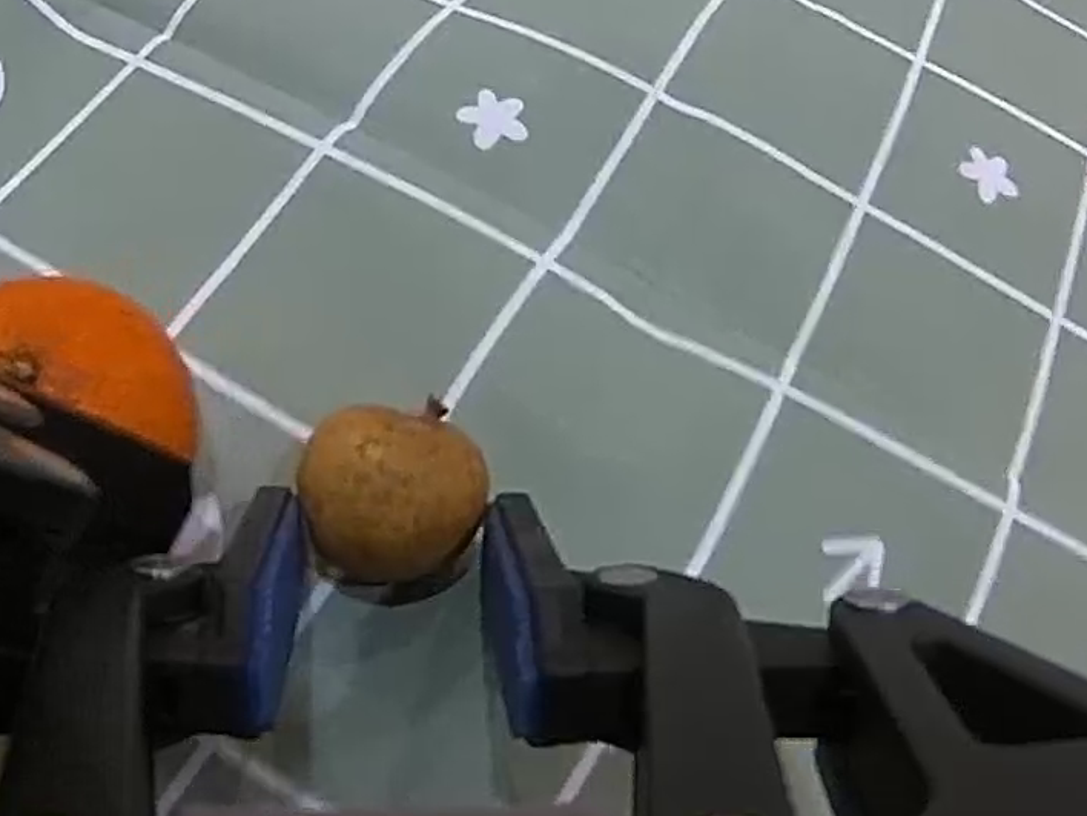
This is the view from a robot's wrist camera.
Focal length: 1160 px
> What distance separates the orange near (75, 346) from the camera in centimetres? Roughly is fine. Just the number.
15
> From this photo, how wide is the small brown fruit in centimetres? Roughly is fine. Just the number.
2
